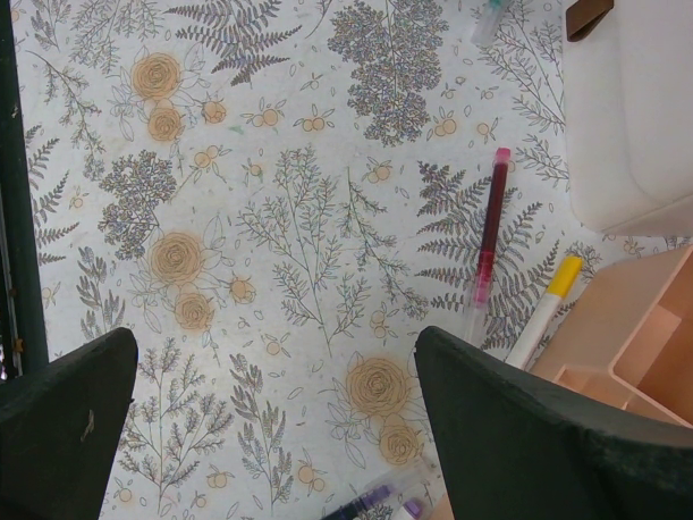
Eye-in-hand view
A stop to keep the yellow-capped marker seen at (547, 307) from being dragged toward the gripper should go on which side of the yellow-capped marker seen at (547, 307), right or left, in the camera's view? left
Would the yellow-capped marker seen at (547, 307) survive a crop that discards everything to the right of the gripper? no
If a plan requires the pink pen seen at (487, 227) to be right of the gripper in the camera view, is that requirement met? yes
